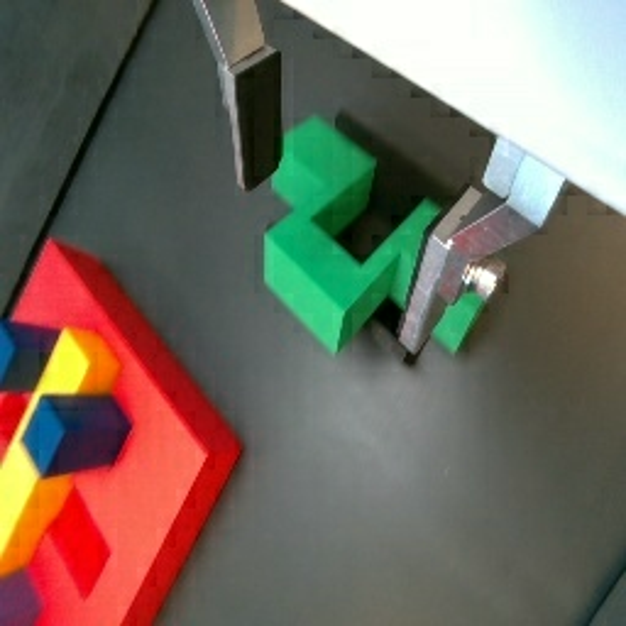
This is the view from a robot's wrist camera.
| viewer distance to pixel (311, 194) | 27 centimetres |
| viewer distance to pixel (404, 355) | 23 centimetres |
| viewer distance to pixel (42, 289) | 35 centimetres |
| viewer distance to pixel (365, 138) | 28 centimetres |
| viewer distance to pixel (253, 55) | 15 centimetres |
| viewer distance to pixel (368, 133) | 27 centimetres |
